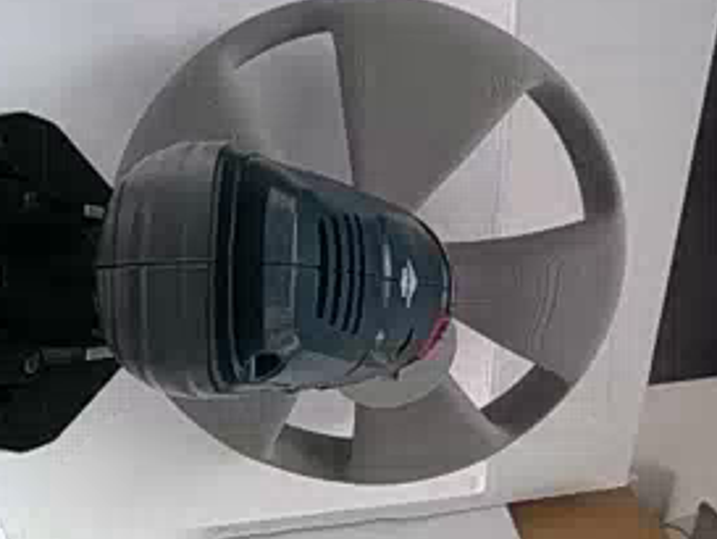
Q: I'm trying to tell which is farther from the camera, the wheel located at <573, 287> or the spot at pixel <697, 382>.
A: the spot at pixel <697, 382>
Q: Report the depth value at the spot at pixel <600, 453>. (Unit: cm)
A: 129.4 cm
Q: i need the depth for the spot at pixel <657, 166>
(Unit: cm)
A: 104.0 cm
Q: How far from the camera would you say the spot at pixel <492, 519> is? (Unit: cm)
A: 127.7 cm
